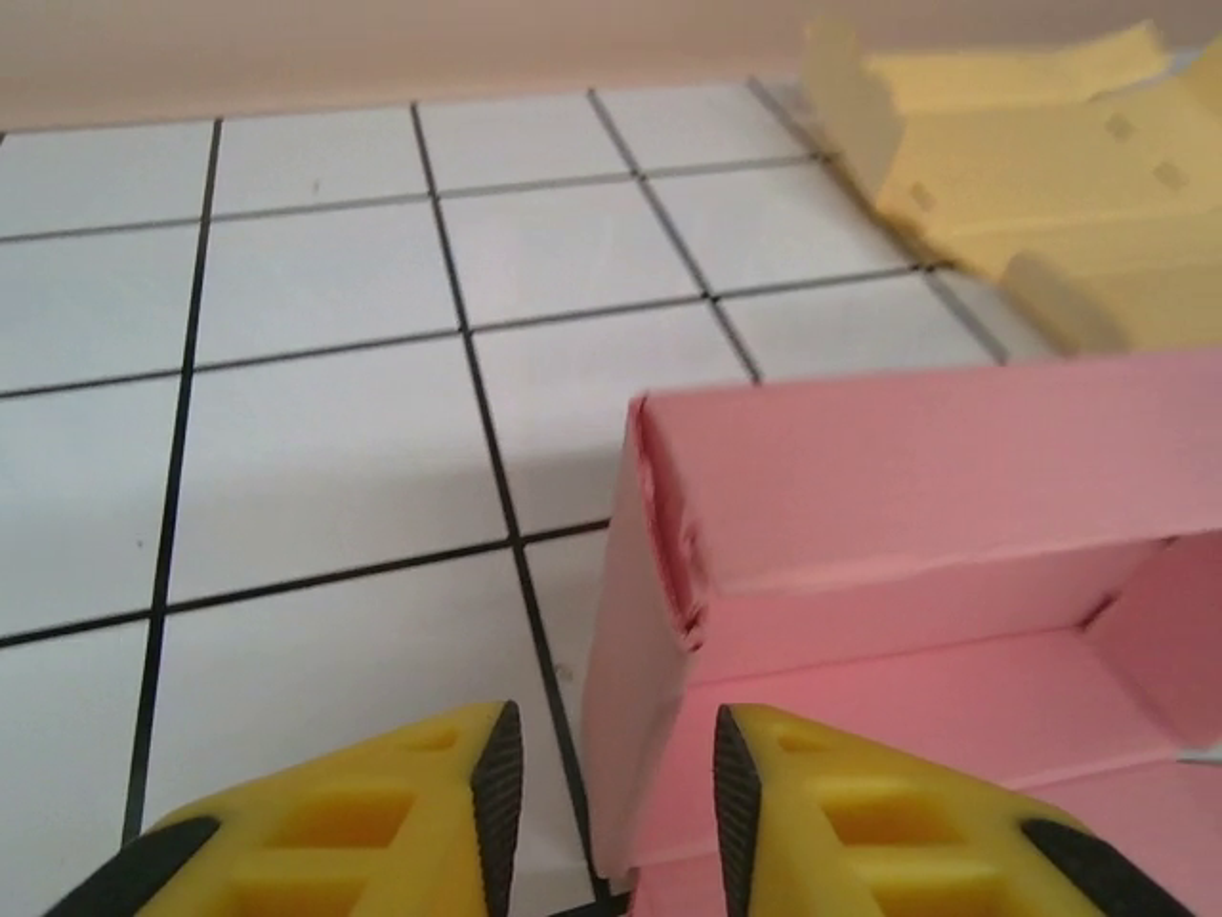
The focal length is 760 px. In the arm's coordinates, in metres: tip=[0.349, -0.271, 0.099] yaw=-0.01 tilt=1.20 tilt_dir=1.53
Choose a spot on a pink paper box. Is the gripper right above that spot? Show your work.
Pink paper box: at (884, 558)
Going straight down, the gripper lands at: (586, 912)
Error right in the picture ≈ 0.036 m
Error up in the picture ≈ 0.021 m
Picture right, in the arm's axes = (cos(yaw), sin(yaw)) = (cos(-0.01), sin(-0.01)) = (1.000, -0.010)
Picture up, in the arm's axes = (-sin(yaw), cos(yaw)) = (0.010, 1.000)
Move = error right × picture right + error up × picture up = 0.036 × (1.000, -0.010) + 0.021 × (0.010, 1.000) = (0.036, 0.021) m
New position = tip + move = (0.349, -0.271) + (0.036, 0.021) = (0.385, -0.250) m
Distance to move = √(0.036² + 0.021²) = 0.042 m
Lined up (within 0.02 m)? 0.042 ≥ 0.02, so no
